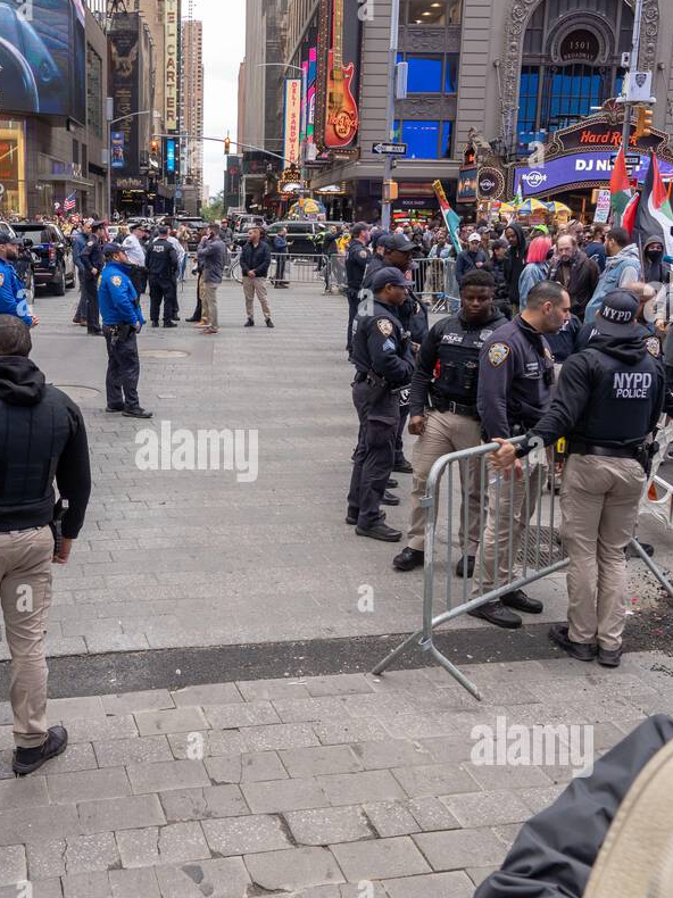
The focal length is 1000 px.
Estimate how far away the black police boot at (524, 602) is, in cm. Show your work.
Edge pixels: (504, 594), (542, 613)
Actual span ≈ 29.1 cm
Span in the image = √((542 − 504)² + (613 − 594)²) = 42 px
Distance = focal length × actual span / span in the image = 1000 × 29.1 / 42 = 692.9 cm
